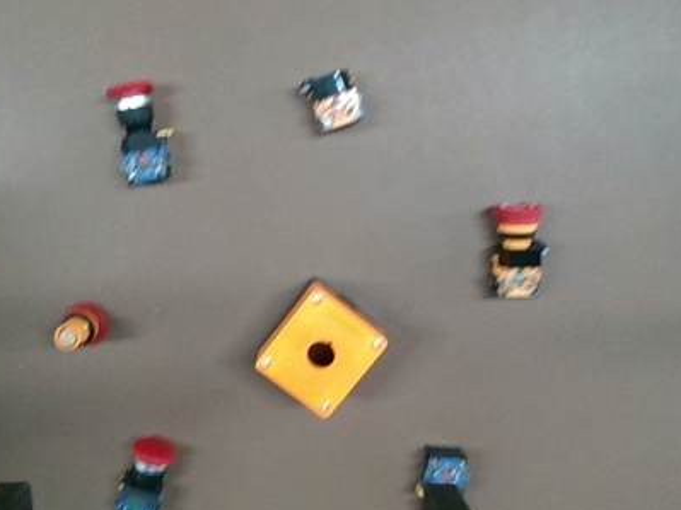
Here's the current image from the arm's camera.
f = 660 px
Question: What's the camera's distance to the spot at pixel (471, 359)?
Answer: 57.8cm.

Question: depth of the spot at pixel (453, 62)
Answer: 54.4cm.

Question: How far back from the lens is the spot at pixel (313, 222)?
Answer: 55.4cm.

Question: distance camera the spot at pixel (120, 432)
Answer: 56.9cm.

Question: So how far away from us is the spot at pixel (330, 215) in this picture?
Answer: 55.5cm.

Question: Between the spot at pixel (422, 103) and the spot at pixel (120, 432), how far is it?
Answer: 38.4cm.

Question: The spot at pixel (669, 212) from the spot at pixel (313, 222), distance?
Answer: 29.5cm.

